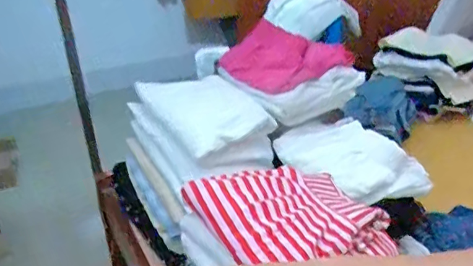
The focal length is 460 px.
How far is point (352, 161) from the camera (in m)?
0.792
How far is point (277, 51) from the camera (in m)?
0.906
